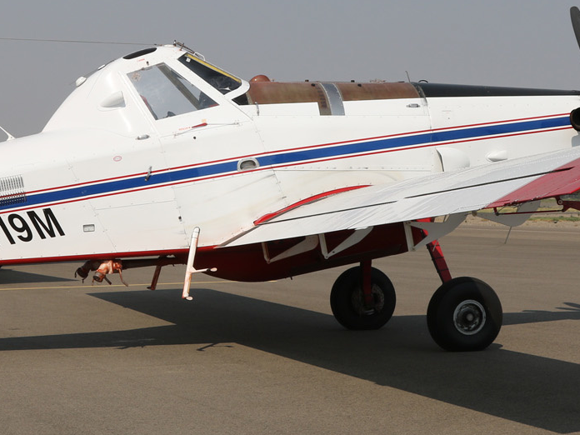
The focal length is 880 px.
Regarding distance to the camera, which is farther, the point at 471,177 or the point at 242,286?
the point at 242,286

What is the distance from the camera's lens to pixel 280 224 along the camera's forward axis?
8.67 m

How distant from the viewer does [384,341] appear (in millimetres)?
10209

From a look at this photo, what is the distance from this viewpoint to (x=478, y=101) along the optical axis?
10.2 m

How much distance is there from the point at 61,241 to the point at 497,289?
9377 millimetres

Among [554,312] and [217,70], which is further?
[554,312]

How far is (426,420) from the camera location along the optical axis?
652 centimetres

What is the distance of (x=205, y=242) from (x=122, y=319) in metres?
3.37

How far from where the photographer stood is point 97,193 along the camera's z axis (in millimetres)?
8772

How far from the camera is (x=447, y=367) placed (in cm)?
852

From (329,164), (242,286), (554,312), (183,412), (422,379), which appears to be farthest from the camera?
(242,286)

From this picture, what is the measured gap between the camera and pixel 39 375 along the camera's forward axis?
809cm

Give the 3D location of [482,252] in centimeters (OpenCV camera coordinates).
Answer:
(577, 103, 2691)

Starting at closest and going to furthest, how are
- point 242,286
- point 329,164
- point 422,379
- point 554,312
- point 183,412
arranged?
point 183,412, point 422,379, point 329,164, point 554,312, point 242,286

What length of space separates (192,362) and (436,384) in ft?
8.21

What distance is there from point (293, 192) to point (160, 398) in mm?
3000

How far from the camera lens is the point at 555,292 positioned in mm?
15436

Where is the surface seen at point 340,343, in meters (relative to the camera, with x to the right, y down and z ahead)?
(0.56, 1.42, 10.01)

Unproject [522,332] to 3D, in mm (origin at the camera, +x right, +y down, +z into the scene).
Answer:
(2768, 1379, 10807)

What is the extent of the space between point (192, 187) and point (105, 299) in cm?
572

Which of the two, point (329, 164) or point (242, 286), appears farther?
point (242, 286)

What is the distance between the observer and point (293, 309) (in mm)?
13179

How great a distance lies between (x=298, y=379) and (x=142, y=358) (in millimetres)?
1879
